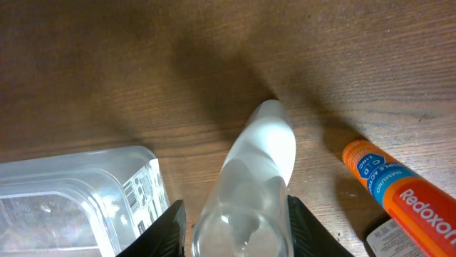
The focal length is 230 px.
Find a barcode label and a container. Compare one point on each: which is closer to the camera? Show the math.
Barcode label: at (133, 203), depth: about 16.7 cm
Container: at (84, 199), depth: about 12.3 cm
Compare the depths: 12.3 < 16.7
Answer: container
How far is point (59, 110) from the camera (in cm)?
22.7
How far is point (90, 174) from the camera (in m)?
0.150
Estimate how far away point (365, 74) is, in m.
0.180
